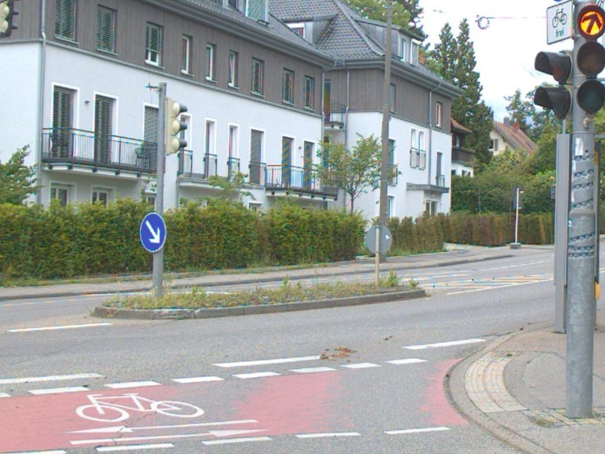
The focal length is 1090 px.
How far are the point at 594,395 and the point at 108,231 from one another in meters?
23.3

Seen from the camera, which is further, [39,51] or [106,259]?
[39,51]

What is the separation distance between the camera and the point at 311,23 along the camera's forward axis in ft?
203

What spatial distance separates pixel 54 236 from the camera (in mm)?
29450

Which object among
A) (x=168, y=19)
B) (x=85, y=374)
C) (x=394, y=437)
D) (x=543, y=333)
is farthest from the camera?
(x=168, y=19)

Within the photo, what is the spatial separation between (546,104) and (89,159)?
30723 millimetres

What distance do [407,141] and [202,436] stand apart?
181ft

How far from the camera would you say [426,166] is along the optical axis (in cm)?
6535

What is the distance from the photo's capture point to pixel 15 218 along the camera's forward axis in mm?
28783

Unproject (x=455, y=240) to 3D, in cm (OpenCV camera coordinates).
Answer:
(807, 68, 5689)

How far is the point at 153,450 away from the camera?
740cm

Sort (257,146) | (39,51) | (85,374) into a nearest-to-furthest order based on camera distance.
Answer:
(85,374) < (39,51) < (257,146)

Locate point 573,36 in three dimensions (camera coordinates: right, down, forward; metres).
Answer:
(2.23, -1.50, 8.83)

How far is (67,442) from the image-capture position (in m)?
7.62

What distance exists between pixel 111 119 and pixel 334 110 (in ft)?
73.4

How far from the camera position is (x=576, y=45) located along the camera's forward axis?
29.0ft

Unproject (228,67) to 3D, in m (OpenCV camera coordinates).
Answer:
(-3.09, -6.44, 46.36)

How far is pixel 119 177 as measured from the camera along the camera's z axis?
125 ft

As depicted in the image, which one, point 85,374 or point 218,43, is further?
point 218,43

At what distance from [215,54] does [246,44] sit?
7.93 feet

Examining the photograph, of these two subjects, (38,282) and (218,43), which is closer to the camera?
(38,282)

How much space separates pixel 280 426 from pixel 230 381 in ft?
7.58

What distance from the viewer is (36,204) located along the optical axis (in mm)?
35949
